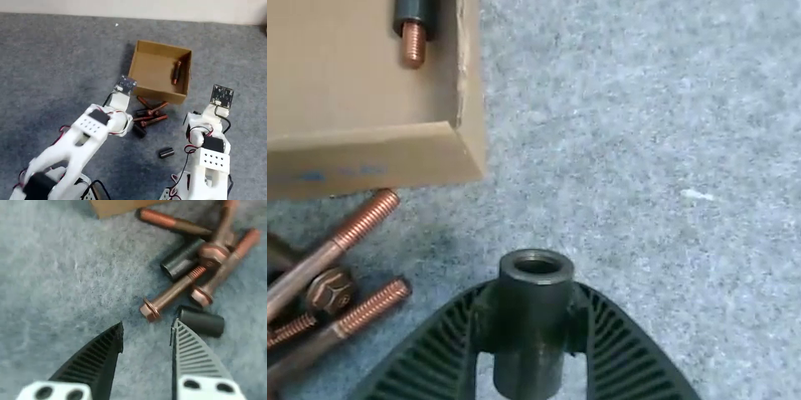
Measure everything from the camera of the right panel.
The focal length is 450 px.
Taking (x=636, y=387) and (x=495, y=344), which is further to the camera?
(x=495, y=344)

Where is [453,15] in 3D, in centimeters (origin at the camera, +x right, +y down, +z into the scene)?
(-3.7, -8.5, 21.3)

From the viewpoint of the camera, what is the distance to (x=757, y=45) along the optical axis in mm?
195

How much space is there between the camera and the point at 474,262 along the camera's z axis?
18.6cm

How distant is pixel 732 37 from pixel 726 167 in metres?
0.06

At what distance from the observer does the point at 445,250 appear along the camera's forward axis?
0.19 metres

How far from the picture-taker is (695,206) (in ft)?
0.59

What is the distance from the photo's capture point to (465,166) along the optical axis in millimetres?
174

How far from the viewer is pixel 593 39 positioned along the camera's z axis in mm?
206

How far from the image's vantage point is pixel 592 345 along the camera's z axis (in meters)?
0.10

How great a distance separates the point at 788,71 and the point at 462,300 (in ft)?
0.55

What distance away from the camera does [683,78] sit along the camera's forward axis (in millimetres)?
196

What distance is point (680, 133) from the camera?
0.623 ft

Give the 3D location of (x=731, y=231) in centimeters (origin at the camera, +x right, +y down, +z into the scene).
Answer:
(7.9, 1.3, 17.7)

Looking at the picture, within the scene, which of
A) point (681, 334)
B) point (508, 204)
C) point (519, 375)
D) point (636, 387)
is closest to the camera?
point (636, 387)

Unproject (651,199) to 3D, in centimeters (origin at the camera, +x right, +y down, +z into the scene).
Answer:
(4.8, 0.0, 18.4)

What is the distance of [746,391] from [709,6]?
162mm

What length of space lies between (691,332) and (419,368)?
11.6 cm

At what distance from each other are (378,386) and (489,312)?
34 mm

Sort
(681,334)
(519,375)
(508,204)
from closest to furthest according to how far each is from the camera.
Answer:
(519,375) → (681,334) → (508,204)

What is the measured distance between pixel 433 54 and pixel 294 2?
76mm

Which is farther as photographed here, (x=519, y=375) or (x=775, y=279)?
(x=775, y=279)
